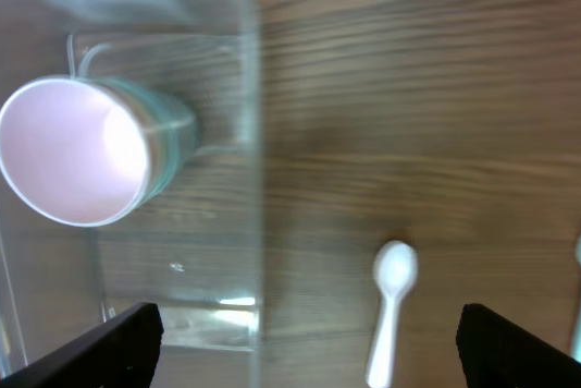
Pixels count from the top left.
- Seen from the wrist camera, if the arm fetches the pale pink cup and brings it back to the gripper's starting point, is the trip out a move to the left? Answer in JSON.
- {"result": "yes"}
- Would you agree or disagree with calling it a mistake to say the pale pink cup is right of the gripper from the camera's view? Answer in JSON.
- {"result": "agree"}
